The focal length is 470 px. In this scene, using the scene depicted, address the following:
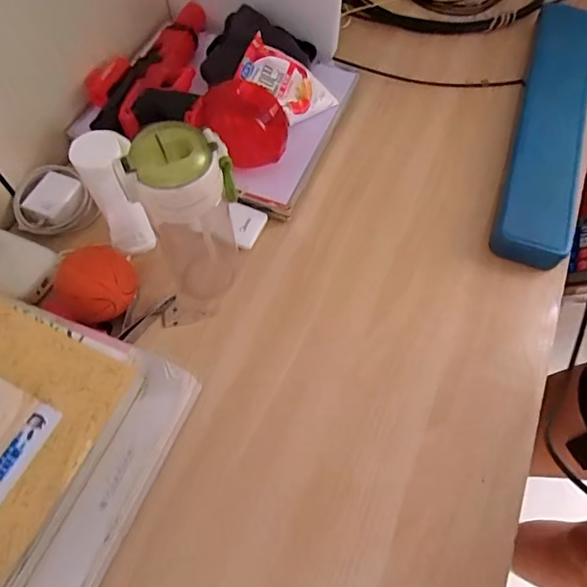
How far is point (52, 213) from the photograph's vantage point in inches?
20.38

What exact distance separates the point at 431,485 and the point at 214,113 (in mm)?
431

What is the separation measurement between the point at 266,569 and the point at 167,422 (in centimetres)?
14.8

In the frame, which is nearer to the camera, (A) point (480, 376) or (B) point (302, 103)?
(A) point (480, 376)

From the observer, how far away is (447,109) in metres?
0.647

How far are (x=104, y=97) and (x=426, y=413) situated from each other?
0.511 metres

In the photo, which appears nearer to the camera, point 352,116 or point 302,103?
point 302,103

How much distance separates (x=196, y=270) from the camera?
50.1 cm

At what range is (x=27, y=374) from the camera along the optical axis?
36.3cm

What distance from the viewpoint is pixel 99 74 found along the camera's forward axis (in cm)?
55.5

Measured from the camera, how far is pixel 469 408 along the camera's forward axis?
454mm

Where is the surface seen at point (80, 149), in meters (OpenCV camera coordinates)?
(-0.196, -0.133, 0.429)

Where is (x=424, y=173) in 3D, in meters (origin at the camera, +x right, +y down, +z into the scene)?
(0.169, -0.156, 0.603)

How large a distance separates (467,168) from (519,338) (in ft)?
0.786

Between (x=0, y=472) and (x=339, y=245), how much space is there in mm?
376

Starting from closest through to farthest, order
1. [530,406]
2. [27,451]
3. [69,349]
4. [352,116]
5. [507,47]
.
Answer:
[27,451] → [69,349] → [530,406] → [352,116] → [507,47]

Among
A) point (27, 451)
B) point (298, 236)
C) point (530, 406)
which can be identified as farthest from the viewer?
point (298, 236)

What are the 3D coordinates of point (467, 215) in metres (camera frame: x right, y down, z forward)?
(0.208, -0.094, 0.560)

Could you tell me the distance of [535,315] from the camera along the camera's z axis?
49.1cm

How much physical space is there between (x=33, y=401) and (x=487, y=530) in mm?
385

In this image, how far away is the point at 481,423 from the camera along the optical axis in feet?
1.464

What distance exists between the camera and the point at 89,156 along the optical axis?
1.414 ft

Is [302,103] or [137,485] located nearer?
[137,485]
